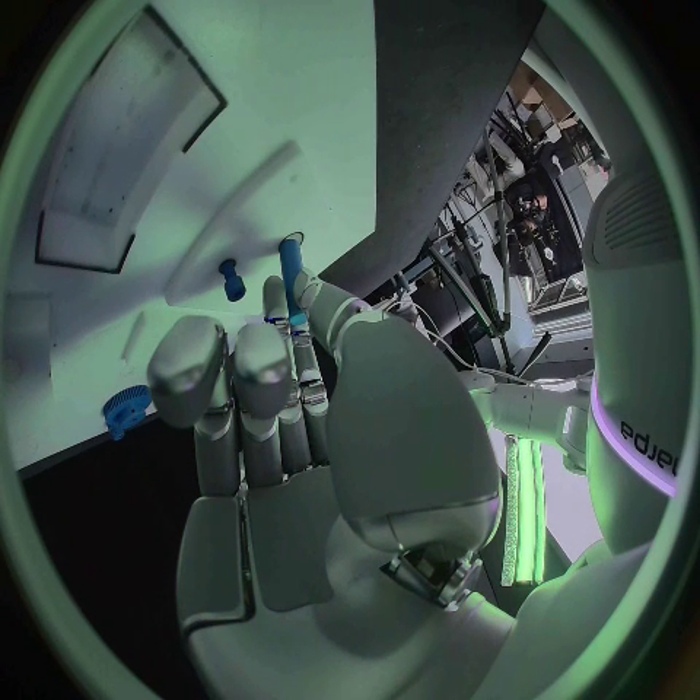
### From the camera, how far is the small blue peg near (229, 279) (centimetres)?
11.0 cm

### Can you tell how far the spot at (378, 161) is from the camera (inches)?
4.9 in

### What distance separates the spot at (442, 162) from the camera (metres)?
0.164 m

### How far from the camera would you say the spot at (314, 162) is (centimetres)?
9.7 cm

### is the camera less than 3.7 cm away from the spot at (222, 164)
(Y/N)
N

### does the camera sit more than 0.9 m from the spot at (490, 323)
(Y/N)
N

